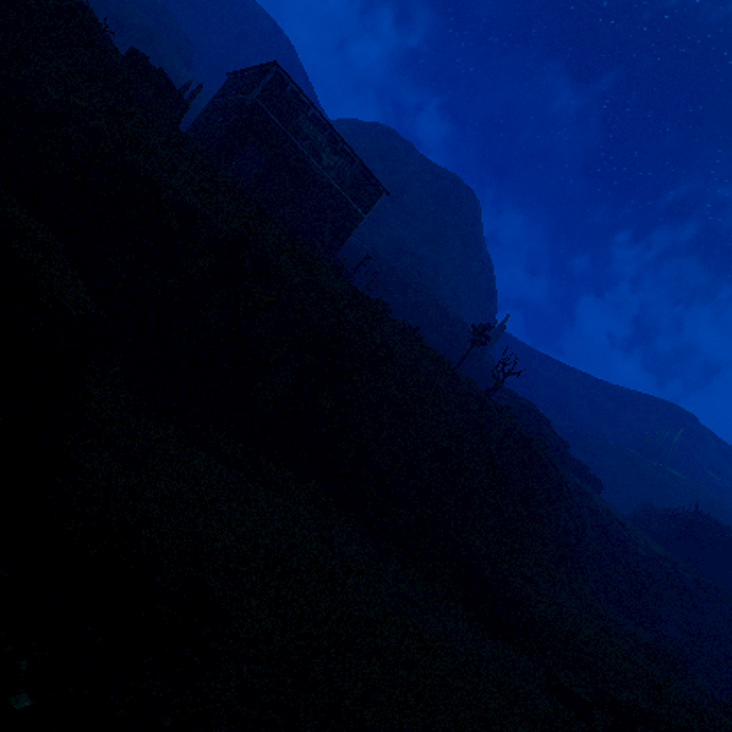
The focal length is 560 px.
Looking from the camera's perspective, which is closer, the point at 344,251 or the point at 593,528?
the point at 593,528

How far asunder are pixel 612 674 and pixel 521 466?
11652 mm

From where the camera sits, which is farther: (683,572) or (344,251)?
(344,251)

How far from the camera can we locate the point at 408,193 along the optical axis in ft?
232

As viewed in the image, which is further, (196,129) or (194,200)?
(196,129)

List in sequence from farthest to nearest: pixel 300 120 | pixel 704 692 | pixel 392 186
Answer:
pixel 392 186, pixel 300 120, pixel 704 692

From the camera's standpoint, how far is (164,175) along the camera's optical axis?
15622 mm

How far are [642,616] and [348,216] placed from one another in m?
28.3

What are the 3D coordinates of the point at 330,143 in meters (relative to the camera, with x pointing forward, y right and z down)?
(32.88, -2.16, -13.21)

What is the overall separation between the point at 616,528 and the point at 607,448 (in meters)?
42.4

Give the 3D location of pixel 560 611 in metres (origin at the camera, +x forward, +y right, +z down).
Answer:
(16.55, 5.48, 6.94)

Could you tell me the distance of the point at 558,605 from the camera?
16926 millimetres

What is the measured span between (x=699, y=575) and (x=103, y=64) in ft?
136

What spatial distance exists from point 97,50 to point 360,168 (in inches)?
691

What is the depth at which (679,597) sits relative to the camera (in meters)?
33.6

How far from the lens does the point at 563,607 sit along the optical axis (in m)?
16.9

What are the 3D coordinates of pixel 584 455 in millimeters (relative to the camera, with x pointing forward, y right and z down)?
(75684, 28481, 11565)

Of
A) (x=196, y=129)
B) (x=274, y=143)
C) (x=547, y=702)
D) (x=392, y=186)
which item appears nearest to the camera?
(x=547, y=702)

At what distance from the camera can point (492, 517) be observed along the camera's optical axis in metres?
21.1

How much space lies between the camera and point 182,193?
15505mm

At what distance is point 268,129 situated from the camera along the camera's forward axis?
3077 centimetres

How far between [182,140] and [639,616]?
32672 mm

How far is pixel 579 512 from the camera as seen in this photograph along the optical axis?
115 ft
